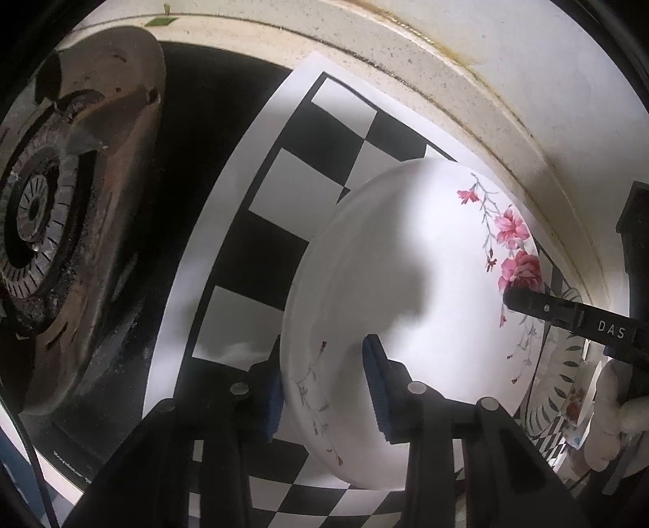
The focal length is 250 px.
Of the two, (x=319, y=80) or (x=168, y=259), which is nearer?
(x=168, y=259)

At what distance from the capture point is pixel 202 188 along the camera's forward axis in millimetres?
120

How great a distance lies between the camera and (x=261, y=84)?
0.13m

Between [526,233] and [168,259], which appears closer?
[168,259]

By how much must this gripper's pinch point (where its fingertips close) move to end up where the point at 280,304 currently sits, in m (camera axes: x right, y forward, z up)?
(-0.027, 0.010, 0.018)

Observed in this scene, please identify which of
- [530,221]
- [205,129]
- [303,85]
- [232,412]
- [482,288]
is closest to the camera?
[232,412]

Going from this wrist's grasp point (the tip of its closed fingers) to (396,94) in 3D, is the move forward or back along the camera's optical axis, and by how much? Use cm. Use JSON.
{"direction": "forward", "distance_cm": 4.8}

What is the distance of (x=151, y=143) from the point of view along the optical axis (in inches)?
4.11

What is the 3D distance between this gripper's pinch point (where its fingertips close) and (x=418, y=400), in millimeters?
65

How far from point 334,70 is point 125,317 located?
232 mm

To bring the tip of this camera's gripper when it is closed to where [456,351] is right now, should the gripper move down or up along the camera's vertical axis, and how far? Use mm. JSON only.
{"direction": "down", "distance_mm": 26}

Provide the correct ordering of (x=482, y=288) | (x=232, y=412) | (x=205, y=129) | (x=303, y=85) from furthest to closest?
(x=482, y=288) → (x=303, y=85) → (x=205, y=129) → (x=232, y=412)

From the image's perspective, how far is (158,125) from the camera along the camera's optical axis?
10.5cm

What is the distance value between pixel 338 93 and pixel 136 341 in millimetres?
220

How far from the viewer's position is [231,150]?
12.4cm

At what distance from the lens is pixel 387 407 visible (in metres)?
0.08

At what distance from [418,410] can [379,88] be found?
0.777 feet

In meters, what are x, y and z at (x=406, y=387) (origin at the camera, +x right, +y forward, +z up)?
(0.029, 0.082, -0.041)

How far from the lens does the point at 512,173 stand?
0.22m

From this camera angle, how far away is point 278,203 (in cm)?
13.9

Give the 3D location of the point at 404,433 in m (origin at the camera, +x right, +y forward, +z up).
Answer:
(0.025, 0.067, -0.052)

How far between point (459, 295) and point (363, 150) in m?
0.13

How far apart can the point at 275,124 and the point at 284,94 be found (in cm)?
2.7

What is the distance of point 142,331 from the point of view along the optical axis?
0.375 ft

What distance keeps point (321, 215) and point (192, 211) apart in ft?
0.26

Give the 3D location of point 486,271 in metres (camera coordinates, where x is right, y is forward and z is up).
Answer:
(0.131, 0.174, 0.003)
